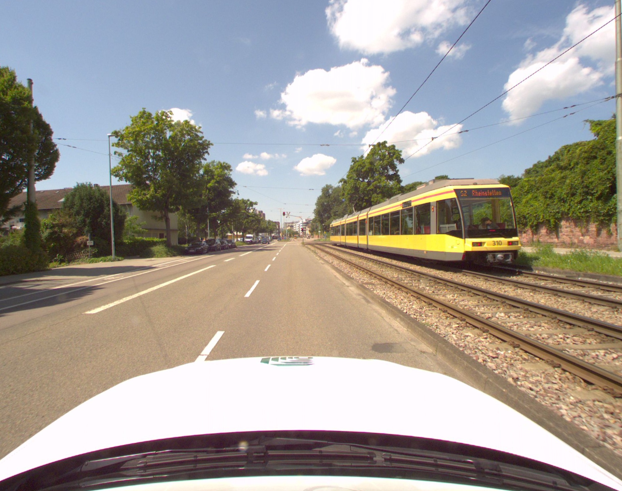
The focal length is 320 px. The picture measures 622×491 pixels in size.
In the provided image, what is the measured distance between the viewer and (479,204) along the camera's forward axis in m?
14.6

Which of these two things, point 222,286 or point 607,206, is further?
point 607,206

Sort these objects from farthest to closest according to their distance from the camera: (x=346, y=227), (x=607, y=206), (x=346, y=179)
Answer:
1. (x=346, y=179)
2. (x=346, y=227)
3. (x=607, y=206)

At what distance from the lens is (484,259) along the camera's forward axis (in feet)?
37.8

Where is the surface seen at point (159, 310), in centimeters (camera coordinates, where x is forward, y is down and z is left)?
(651, 134, 318)

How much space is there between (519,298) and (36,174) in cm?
2375

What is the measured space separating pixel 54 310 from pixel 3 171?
568 inches

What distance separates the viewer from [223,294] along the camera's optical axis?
27.9ft

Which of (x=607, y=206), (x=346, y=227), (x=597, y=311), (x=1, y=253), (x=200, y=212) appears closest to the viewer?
(x=597, y=311)

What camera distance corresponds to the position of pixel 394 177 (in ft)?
184

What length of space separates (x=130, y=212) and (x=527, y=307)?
44509mm

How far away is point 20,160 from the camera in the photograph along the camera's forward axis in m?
15.5

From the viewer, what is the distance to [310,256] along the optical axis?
23518mm

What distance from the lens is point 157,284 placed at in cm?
1039

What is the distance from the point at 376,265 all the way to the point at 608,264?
8.16 m

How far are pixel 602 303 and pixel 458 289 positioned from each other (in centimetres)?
278

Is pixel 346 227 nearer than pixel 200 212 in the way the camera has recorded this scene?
Yes

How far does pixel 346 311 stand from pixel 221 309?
2.52m

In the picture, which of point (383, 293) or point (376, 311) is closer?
point (376, 311)

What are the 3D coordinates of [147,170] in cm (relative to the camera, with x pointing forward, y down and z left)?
(3365, -811, 1809)

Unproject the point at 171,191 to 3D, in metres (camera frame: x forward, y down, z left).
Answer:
(32.07, -5.50, 14.62)

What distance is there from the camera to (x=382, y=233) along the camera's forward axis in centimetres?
1986

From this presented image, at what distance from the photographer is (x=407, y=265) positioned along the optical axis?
1550cm
